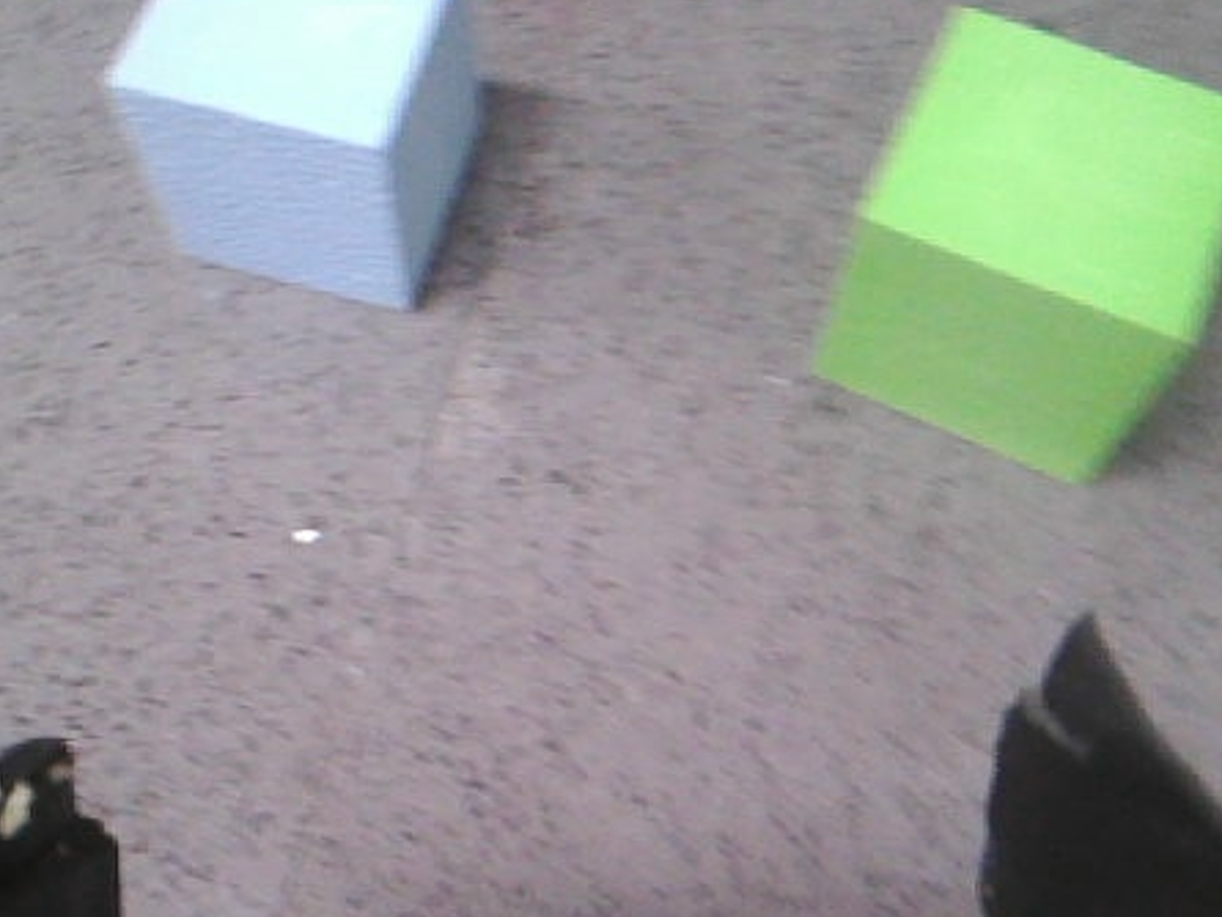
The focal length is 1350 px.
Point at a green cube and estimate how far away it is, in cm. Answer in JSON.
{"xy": [1050, 212], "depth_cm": 25.7}
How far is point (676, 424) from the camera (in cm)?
30.4
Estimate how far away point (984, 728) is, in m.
0.271
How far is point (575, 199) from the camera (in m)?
0.334
